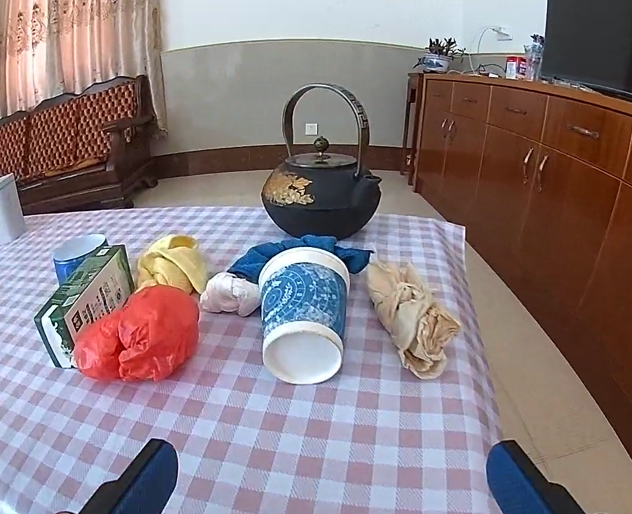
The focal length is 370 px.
1. What is the distance between the toppled cup at column 305, row 314 and the black kettle at column 320, row 201, measured point to point?
8.2 in
2. What's the camera's distance to the black kettle at column 320, row 201?
16.4 in
3. Quick one: the toppled cup at column 305, row 314 nearer the lens than point column 578, row 289? (Y/N)
Y
4. ok so point column 383, row 135 and point column 267, row 23, which one is further away from the camera in this shot
Point column 383, row 135
5. What is the distance between the camera and point column 231, row 68?
92.8 in
